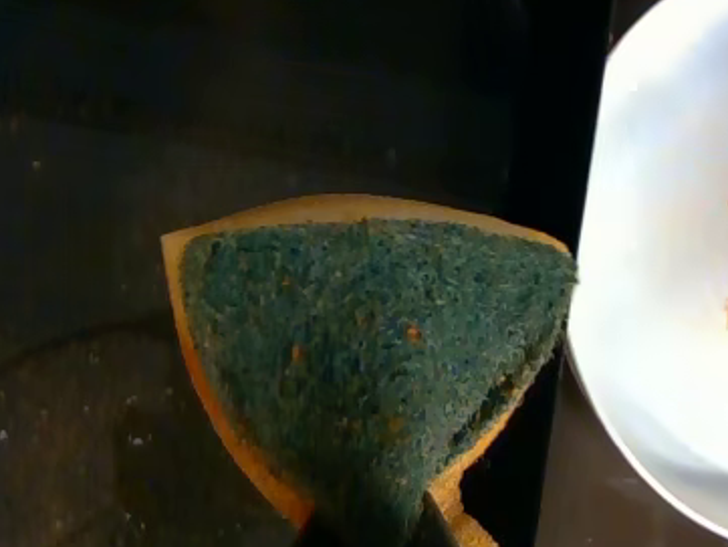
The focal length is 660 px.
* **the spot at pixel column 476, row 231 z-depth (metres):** 0.09
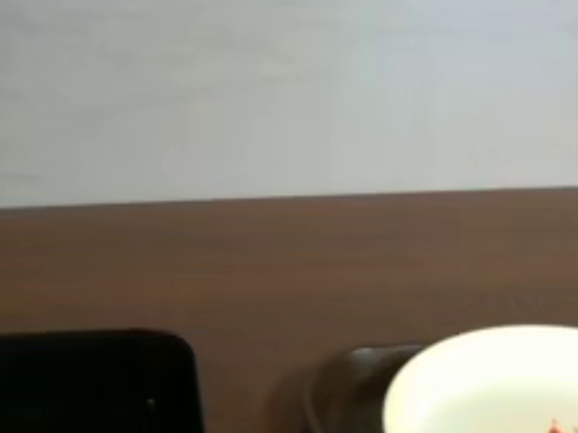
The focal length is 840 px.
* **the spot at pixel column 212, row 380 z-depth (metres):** 0.42
